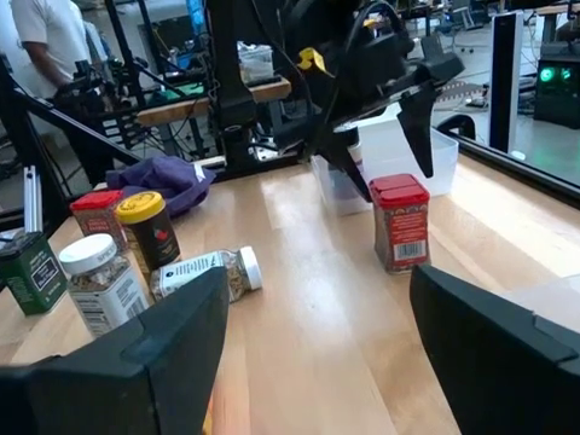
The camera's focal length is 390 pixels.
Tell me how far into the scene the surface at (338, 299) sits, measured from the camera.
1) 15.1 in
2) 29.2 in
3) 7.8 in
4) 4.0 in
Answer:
1
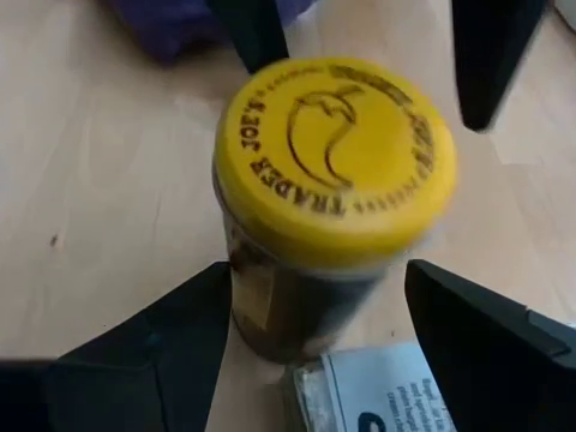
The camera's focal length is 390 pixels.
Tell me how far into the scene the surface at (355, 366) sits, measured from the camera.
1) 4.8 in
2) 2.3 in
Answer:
1
